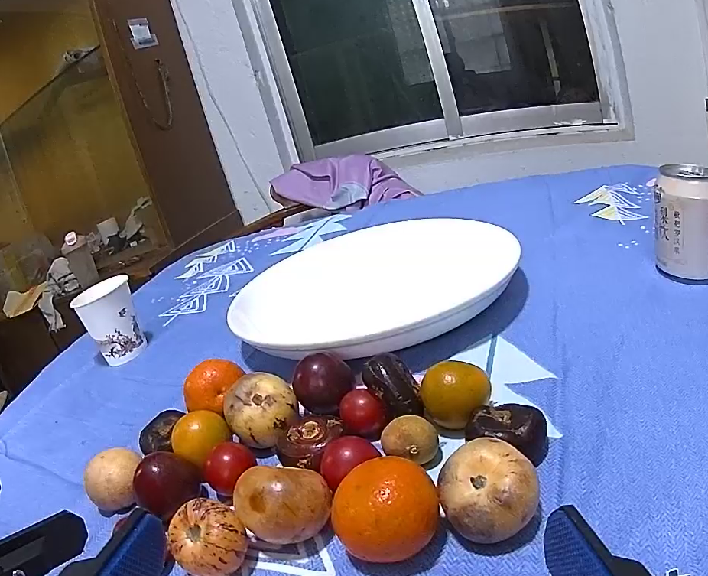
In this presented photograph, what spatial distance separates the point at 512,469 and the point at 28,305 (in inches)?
68.72

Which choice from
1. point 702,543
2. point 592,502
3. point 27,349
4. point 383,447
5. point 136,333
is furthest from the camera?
point 27,349

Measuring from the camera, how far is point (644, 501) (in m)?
0.16

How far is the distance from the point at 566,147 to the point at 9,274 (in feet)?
7.12

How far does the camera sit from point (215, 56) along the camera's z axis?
1.47 meters

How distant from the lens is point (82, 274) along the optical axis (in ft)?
4.45

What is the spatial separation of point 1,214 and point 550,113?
2070 mm

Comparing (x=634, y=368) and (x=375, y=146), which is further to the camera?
(x=375, y=146)

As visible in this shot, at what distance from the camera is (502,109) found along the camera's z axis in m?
1.46

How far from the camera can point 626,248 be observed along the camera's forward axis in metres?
0.40

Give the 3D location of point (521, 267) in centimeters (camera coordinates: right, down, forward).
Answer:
(15.3, -2.3, 41.7)

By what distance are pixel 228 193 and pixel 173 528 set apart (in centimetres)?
158.9

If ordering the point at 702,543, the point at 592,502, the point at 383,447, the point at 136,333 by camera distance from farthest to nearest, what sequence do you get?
the point at 136,333, the point at 383,447, the point at 592,502, the point at 702,543

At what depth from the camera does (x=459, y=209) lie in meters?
0.61

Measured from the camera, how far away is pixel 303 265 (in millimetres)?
498

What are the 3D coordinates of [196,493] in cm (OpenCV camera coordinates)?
(-8.8, 11.0, 23.1)

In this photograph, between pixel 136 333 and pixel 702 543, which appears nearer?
pixel 702 543

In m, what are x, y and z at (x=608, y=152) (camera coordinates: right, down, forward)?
(0.794, -0.465, 1.304)

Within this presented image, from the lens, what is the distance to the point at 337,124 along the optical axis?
1.66 metres

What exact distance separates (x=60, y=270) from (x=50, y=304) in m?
0.12

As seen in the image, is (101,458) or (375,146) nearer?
(101,458)

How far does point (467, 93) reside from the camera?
1.47 meters

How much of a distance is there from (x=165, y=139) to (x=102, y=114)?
22.6cm
